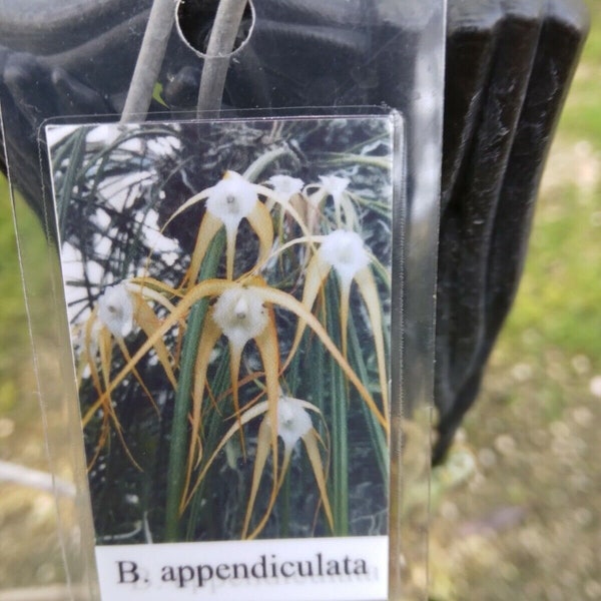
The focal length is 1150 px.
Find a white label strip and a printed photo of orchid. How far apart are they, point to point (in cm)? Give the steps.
White label strip: at (248, 570), depth: about 12.7 cm
Printed photo of orchid: at (230, 323), depth: about 11.8 cm
Gap in the image plane: about 2.8 cm
Depth gap = 12.7 - 11.8 = 0.9 cm
Total distance = sqrt(gap in the image plane^2 + depth gap^2) = sqrt(2.8^2 + 0.9^2) = 2.9 cm
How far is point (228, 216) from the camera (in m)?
0.12
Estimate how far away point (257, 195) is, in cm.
11.5
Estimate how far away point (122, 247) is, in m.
0.12
